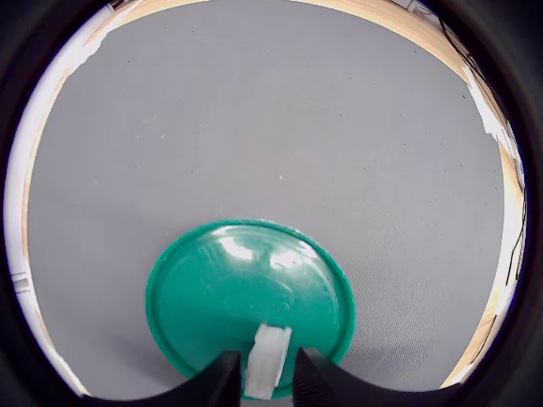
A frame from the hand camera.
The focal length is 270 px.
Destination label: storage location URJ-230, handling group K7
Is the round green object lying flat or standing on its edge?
Lying flat
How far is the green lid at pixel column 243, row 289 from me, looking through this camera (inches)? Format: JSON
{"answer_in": 3.7}
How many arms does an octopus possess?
An octopus possesses eight arms.
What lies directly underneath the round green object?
A grey surface
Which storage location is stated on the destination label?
The stated storage location is URJ-230.
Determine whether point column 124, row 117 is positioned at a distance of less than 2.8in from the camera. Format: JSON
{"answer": false}
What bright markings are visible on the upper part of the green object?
White light reflections
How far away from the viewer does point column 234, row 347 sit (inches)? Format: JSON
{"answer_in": 3.7}
